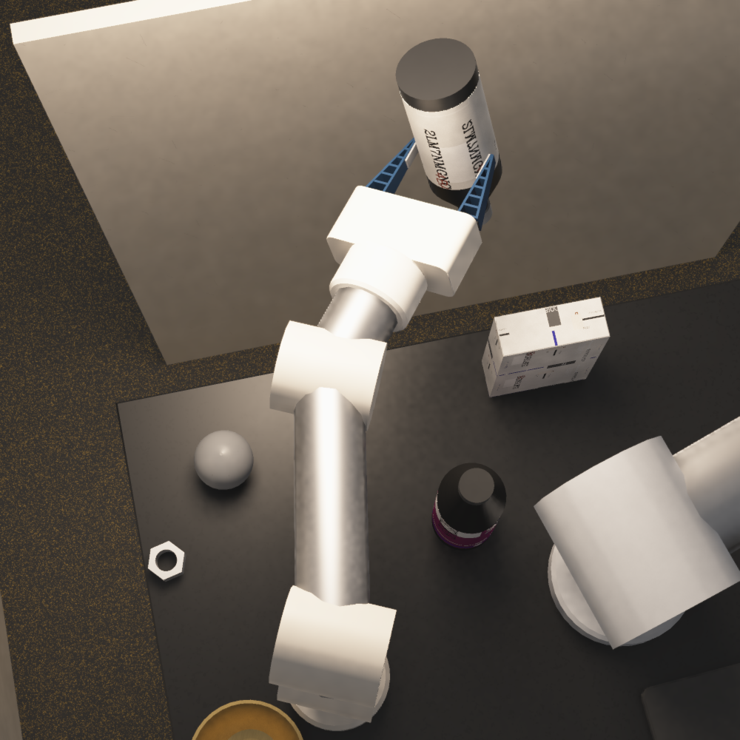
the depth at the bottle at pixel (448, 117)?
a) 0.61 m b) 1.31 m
b
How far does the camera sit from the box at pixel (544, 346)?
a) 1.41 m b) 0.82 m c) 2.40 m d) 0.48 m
a
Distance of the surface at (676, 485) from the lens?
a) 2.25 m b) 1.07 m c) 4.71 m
b
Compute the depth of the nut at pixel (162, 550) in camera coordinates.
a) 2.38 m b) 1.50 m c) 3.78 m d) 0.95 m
b
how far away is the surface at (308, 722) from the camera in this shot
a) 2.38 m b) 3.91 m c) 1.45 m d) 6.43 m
c
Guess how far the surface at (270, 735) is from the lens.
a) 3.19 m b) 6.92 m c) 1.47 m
c
